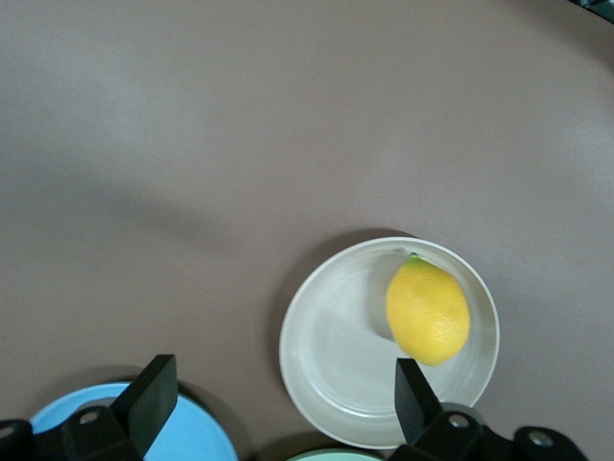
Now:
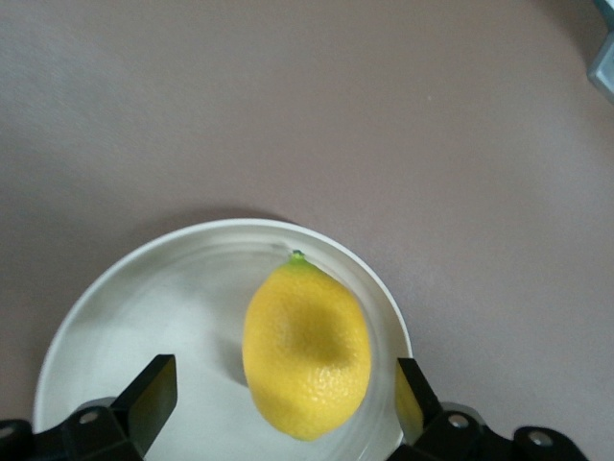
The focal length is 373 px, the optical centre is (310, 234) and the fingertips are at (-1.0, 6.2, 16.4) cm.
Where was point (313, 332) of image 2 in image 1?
[432, 302]
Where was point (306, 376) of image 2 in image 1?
[431, 327]
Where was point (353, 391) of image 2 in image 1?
[460, 334]
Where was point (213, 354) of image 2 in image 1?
[366, 320]
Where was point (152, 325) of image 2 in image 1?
[329, 305]
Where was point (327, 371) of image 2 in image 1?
[444, 323]
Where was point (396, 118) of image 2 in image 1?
[469, 151]
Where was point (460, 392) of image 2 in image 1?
[536, 336]
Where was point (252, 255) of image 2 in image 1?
[383, 257]
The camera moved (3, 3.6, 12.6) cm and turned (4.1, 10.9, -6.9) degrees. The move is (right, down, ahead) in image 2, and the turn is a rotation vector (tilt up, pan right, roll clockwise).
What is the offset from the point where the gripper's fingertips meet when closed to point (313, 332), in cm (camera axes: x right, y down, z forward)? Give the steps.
Match in image 1: (432, 302)
Lens distortion: small, but the parallax is too slight for a reliable depth
Depth ≈ 16.4 cm
Right of the camera = (x - centre x) * depth / focal length = (313 - 310) * 16.4 / 373 = 0.1 cm
Down from the camera = (y - centre y) * depth / focal length = (332 - 234) * 16.4 / 373 = 4.3 cm
From the fingertips = (right, down, depth) - fingertips = (0.1, 4.3, 16.4) - (-1.0, 6.2, 16.4) = (1.1, -1.9, 0.0) cm
Would closing now pinch that exact spot? no
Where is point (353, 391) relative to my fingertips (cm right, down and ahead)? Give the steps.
Match in image 1: (460, 334)
Lens distortion: small
With the camera's turn undone = (460, 334) rotated by (-4.1, -10.9, 6.9) degrees = (371, 370)
Disparity in y = 370 - 391 = -21 px
Pixels from centre = 370 - 234 = 136 px
Depth = (focal length * move down - pixels from centre * move ahead) / disparity = (373 * 3.6 - 136 * 12.6) / (-21) = (1342.8 - 1713.6) / (-21) = -370.8 / (-21) = 17.7 cm
Right of the camera = (x - centre x) * depth / focal length = (353 - 310) * 17.7 / 373 = 2.0 cm
Down from the camera = (y - centre y) * depth / focal length = (391 - 234) * 17.7 / 373 = 7.5 cm
From the fingertips = (right, down, depth) - fingertips = (2.0, 7.5, 17.7) - (-1.0, 6.2, 16.4) = (3.0, 1.3, 1.3) cm
Would closing now pinch that exact spot? maybe
